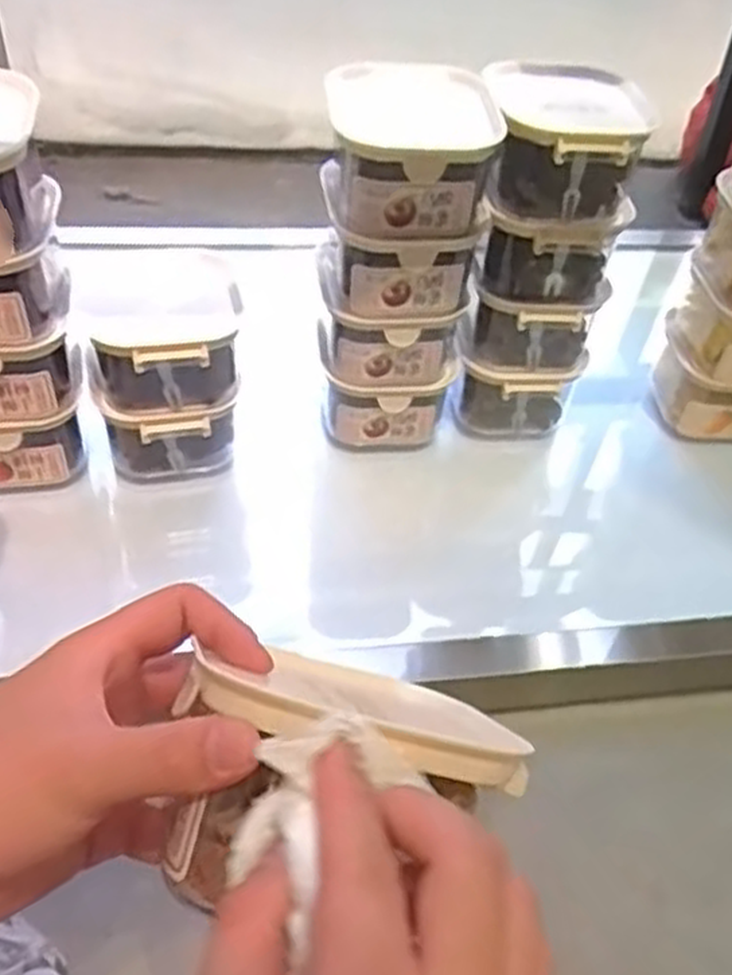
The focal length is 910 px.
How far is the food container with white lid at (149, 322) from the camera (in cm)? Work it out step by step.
Endpoints: (74, 310), (243, 310)
Actual size ~ 12.5 cm
Apparent size = 243 - 74 = 169 px
Distance = focal length * actual size / apparent size = 910 * 12.5 / 169 = 67.3 cm
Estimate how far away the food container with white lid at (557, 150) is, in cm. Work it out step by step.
Endpoints: (506, 129), (653, 129)
Actual size ~ 10.5 cm
Apparent size = 653 - 506 = 147 px
Distance = focal length * actual size / apparent size = 910 * 10.5 / 147 = 65.0 cm
